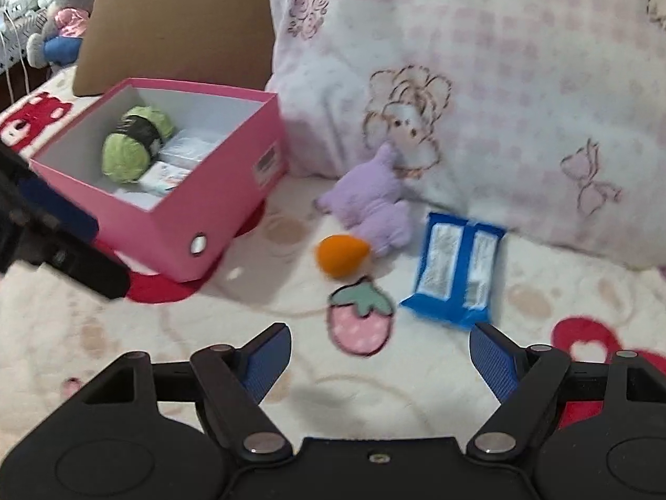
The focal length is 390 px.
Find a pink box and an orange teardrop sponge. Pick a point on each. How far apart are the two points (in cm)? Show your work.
Pink box: pixel (214, 214), depth ≈ 36.6 cm
Orange teardrop sponge: pixel (341, 256), depth ≈ 36.6 cm
Gap in the image plane ≈ 13.5 cm
Depth gap = 36.6 − 36.6 = 0.0 cm
Straight-line distance = √(gap in the image plane² + depth gap²) = √(13.5² + 0.0²) = 13.5 cm
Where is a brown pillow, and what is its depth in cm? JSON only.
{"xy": [172, 3], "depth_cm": 52.1}
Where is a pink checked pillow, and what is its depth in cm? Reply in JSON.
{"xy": [514, 87], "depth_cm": 37.0}
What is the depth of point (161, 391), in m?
0.082
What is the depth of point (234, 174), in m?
0.377
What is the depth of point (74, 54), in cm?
87.4
